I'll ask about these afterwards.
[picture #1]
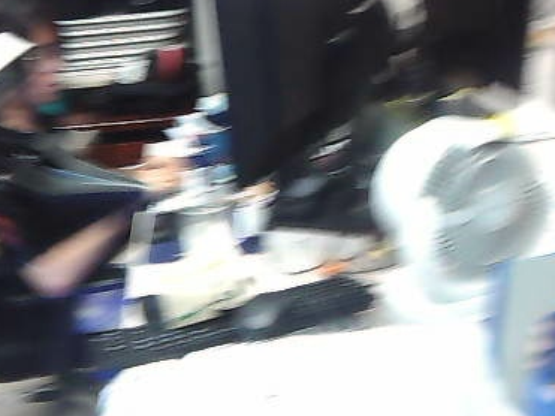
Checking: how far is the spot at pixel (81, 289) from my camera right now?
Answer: 1.50 m
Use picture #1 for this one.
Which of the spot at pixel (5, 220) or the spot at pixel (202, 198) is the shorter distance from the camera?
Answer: the spot at pixel (5, 220)
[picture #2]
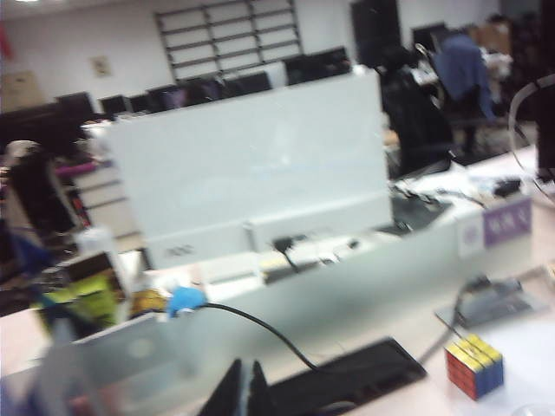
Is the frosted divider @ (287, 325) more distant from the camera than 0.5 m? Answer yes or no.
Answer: yes
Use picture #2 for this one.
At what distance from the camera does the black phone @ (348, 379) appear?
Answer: 0.65 m
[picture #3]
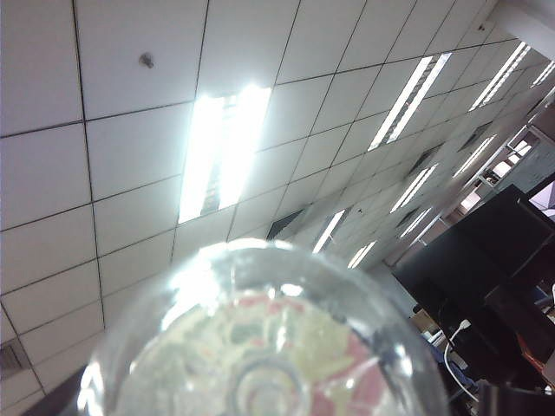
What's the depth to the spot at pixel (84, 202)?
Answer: 2.35 m
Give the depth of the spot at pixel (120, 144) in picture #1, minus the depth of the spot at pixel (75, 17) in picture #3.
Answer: 1.23 m
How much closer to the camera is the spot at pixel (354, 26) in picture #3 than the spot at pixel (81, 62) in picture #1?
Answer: 0.42 m
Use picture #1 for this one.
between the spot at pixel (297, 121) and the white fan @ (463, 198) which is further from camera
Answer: the spot at pixel (297, 121)
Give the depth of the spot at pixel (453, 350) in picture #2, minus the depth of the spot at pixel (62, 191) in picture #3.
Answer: -1.60 m
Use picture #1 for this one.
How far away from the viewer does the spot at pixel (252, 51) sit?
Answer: 1.00 m
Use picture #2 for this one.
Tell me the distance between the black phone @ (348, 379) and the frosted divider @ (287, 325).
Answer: 0.13 m
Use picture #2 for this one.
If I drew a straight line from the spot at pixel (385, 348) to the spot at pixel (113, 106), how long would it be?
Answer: 5.41 m
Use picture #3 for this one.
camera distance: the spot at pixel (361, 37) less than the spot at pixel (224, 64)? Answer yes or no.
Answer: no
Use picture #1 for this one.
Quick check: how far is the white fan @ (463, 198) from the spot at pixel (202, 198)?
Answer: 0.78 m
